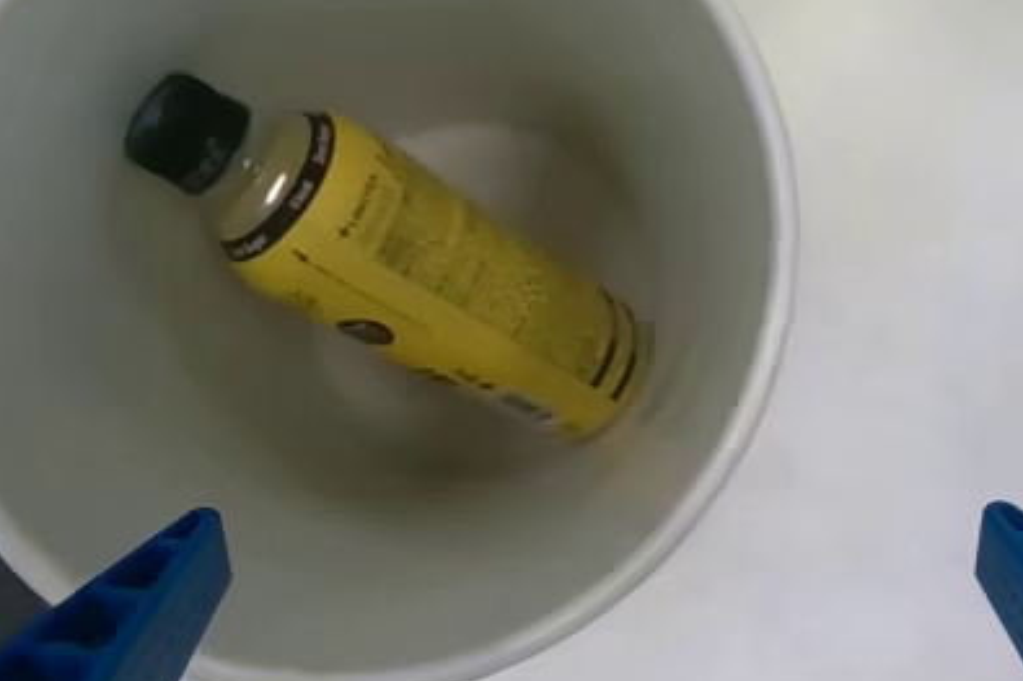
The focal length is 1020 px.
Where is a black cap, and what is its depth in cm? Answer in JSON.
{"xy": [187, 133], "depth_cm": 29.1}
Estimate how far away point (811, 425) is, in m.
0.447
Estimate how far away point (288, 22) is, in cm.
33.3
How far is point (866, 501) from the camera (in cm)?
44.3
